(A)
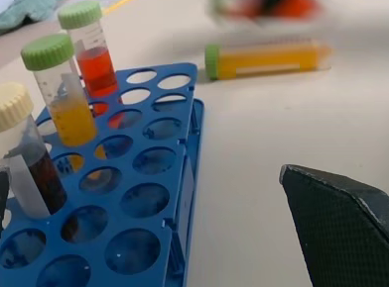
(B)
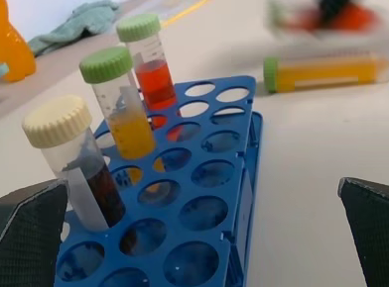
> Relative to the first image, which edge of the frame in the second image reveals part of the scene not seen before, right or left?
left
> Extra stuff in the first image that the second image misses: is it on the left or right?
right
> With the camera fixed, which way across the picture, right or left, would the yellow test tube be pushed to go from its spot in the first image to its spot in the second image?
right
